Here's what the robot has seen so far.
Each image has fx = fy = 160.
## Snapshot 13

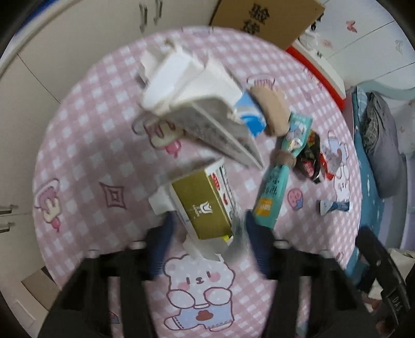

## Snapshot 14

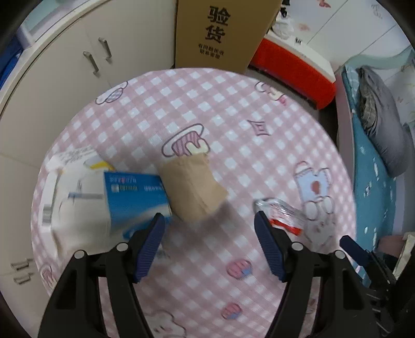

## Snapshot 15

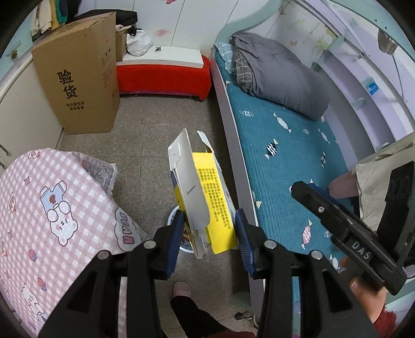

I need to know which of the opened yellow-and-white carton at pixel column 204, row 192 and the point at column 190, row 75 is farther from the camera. the point at column 190, row 75
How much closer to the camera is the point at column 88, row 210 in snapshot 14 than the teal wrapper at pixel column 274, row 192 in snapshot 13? 60 mm
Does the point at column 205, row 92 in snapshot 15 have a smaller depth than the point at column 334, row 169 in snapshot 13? nope
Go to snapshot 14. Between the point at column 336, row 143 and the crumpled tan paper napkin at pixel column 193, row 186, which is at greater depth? the point at column 336, row 143
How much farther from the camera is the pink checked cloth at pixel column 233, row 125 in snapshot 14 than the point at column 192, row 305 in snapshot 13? 55 mm
